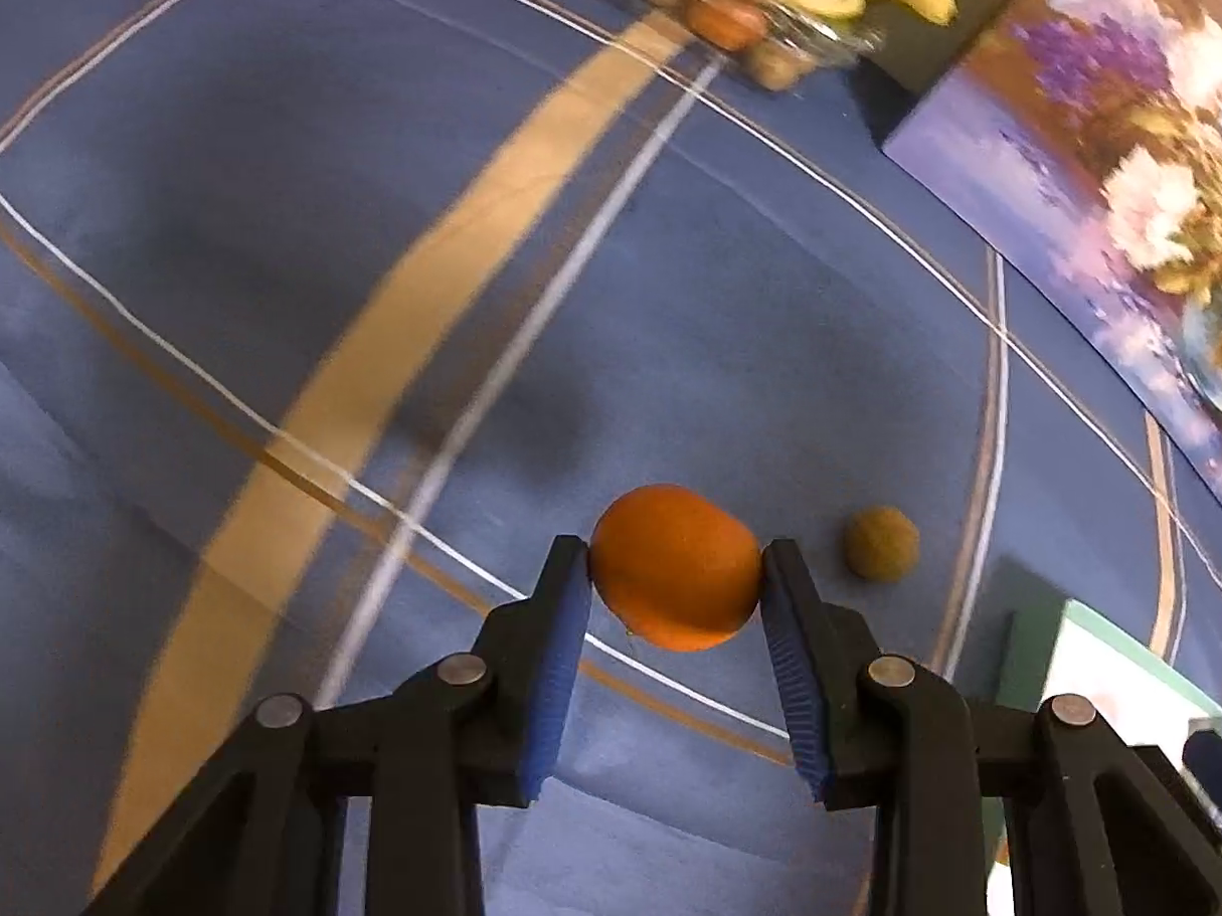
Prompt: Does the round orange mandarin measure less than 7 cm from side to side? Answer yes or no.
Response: yes

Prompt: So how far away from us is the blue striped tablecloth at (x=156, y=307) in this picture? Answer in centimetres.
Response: 13.6

